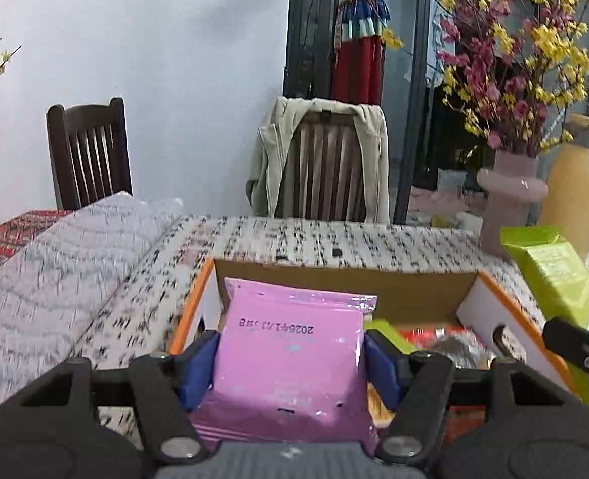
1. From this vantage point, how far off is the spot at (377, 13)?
It's about 132.8 centimetres away.
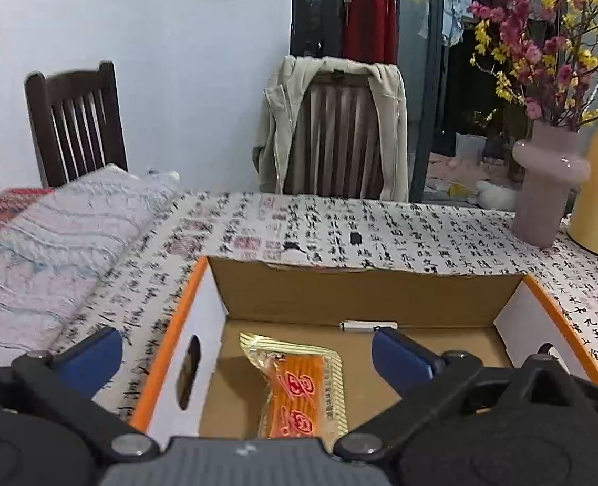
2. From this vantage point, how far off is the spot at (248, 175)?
It's about 197.1 centimetres away.
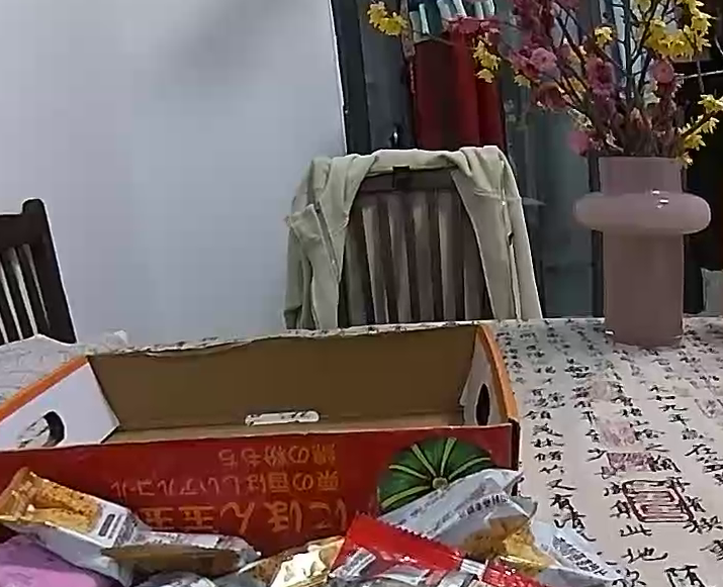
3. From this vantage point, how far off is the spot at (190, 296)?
It's about 215.1 centimetres away.
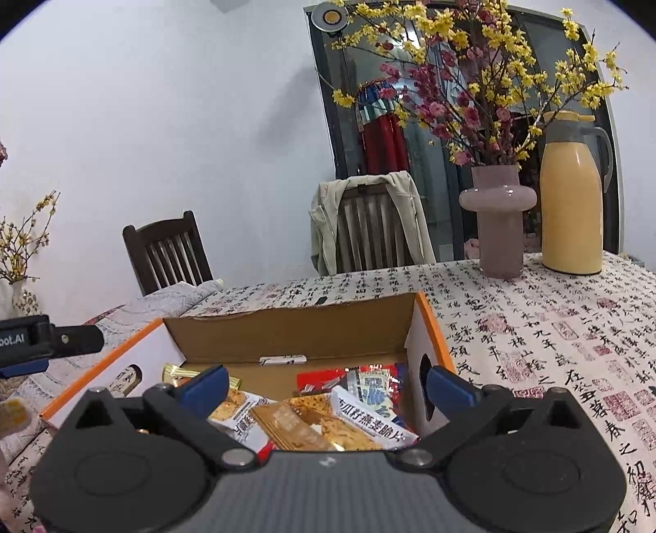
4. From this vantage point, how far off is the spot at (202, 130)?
It's about 132.0 centimetres away.
